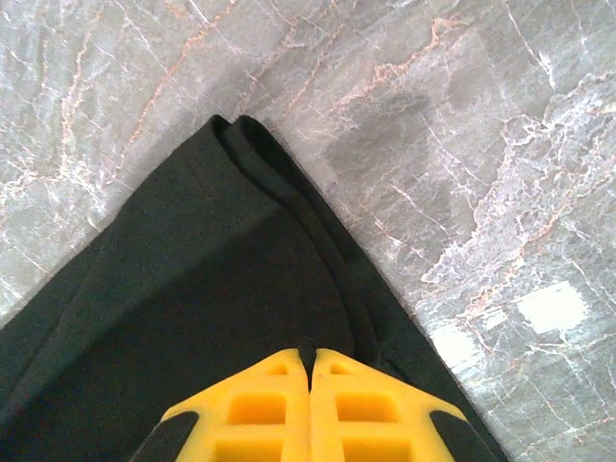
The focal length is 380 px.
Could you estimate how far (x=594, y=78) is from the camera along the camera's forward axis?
0.123m

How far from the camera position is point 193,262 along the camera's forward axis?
0.162m

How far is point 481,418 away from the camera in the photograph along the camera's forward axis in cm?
16.2

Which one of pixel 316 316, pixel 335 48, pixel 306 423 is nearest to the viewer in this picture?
pixel 306 423

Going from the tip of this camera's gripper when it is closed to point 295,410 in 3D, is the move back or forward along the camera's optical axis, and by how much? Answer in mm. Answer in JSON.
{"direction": "back", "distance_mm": 30}

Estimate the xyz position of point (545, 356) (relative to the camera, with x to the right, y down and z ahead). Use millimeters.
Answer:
(94, 52, 149)

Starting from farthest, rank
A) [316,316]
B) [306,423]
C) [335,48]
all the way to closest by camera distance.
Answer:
[316,316]
[335,48]
[306,423]

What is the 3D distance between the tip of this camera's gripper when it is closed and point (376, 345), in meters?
0.070

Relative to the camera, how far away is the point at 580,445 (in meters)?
0.156

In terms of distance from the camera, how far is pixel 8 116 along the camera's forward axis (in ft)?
0.553

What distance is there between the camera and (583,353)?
5.76 inches

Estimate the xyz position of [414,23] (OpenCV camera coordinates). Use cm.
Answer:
(3.5, -7.0, 12.9)

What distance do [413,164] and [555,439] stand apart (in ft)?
0.432

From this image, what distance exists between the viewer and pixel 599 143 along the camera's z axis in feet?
0.417

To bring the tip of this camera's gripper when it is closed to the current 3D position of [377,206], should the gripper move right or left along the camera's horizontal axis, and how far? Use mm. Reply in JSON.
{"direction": "right", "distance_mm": 25}

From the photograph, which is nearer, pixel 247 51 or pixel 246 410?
pixel 246 410

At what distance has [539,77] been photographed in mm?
126

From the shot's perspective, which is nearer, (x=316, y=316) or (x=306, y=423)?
(x=306, y=423)

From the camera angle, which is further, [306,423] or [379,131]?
[379,131]

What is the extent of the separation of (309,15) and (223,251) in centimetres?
9.7

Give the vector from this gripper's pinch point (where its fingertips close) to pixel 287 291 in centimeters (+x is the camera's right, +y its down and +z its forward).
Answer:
(-1.1, -0.9, 6.5)

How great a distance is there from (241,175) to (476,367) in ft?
0.411

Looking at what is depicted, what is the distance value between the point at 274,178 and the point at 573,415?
0.511 ft

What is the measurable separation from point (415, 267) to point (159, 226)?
0.109 m

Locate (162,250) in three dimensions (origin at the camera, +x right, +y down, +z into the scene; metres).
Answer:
(-0.065, 0.010, 0.163)

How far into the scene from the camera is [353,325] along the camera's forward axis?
0.510 ft

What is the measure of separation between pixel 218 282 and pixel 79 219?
0.246ft
